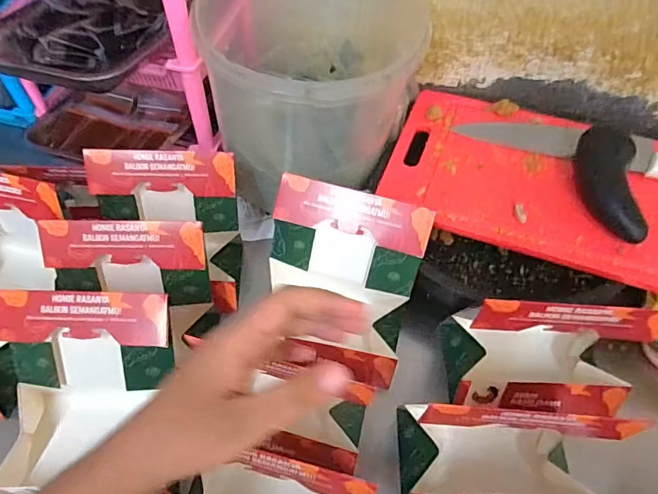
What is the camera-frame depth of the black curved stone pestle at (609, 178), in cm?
55.8
